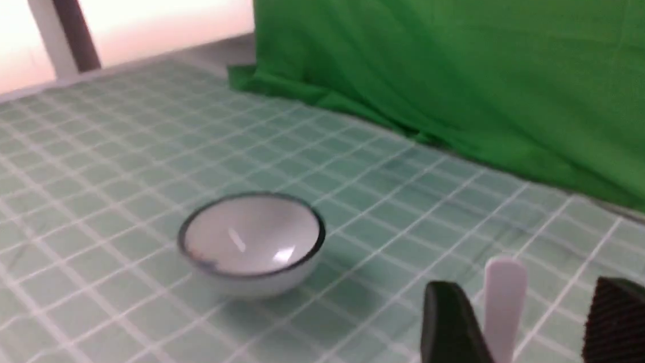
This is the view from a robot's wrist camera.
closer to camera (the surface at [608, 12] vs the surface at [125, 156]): The surface at [608, 12]
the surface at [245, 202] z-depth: 44.5 centimeters
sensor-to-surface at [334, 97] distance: 71.8 centimeters
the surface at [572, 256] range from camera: 44.3 centimeters
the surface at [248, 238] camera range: 43.1 centimeters
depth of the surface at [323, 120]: 67.9 centimeters
